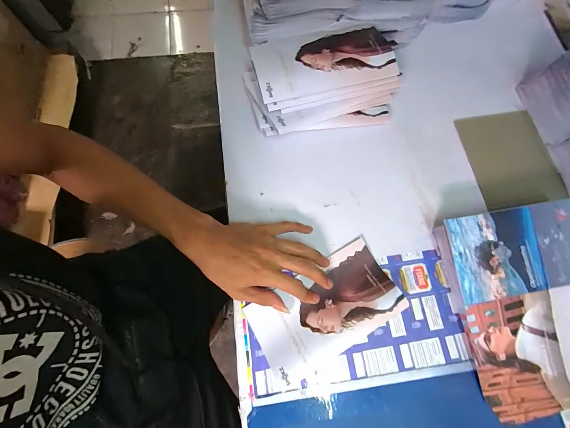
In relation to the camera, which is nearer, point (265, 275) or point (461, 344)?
point (265, 275)

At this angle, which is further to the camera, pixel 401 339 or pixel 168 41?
pixel 168 41

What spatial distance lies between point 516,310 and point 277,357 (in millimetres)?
286

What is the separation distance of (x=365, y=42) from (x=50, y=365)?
1.677ft

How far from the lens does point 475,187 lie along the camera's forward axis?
1.215 ft

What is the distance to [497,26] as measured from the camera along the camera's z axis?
18.35 inches

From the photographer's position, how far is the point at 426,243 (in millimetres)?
352

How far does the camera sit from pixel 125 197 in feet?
1.03

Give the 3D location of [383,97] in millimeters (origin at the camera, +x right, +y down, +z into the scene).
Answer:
(138, -162, 368)

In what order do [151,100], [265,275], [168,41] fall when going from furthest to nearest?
[168,41] > [151,100] > [265,275]

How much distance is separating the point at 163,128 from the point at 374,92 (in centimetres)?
127.1

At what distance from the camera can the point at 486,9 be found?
438mm

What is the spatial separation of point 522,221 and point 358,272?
0.674 ft

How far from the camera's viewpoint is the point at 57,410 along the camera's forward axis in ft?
0.92

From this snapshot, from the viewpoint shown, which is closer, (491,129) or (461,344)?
(461,344)

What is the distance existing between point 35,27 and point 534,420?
7.379ft

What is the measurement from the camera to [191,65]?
4.654 feet

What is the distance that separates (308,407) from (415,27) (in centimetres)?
53.6

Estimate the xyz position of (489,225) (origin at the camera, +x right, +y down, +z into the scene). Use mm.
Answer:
(247, 14, 317)

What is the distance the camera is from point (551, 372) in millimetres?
309

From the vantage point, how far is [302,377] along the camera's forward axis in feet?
0.96

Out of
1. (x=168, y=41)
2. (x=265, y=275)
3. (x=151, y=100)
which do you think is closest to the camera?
(x=265, y=275)

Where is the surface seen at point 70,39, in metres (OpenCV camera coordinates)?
(-1.204, -0.977, 1.472)
